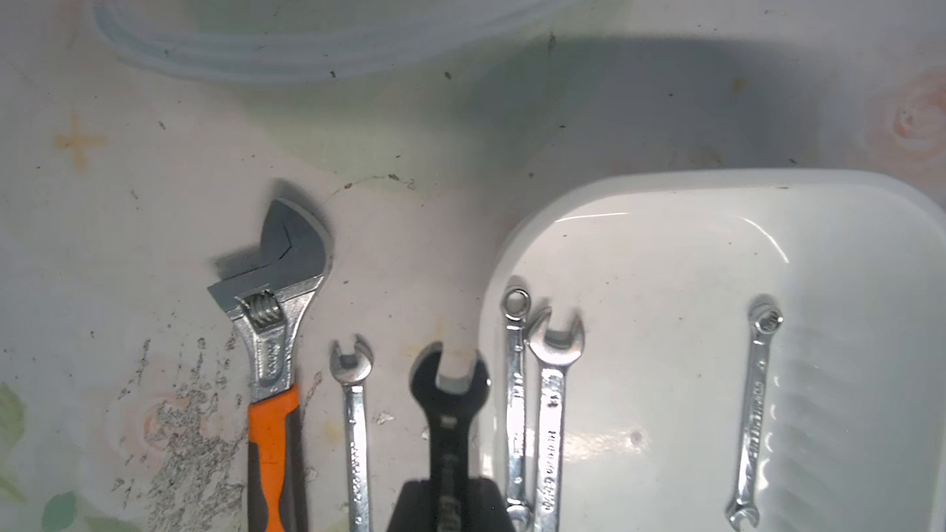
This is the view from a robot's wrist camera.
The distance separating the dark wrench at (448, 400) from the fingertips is 2 cm.
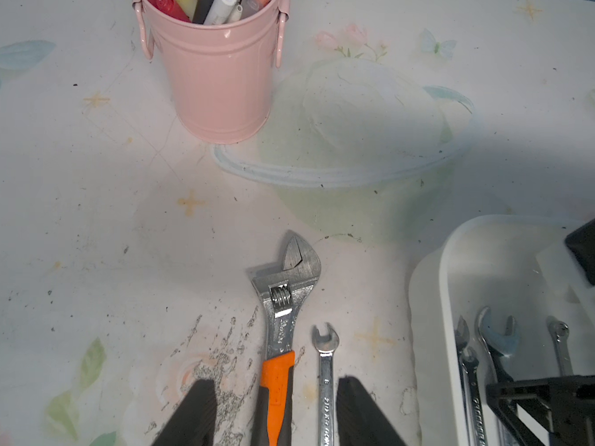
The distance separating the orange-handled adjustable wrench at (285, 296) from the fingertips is 14 cm.
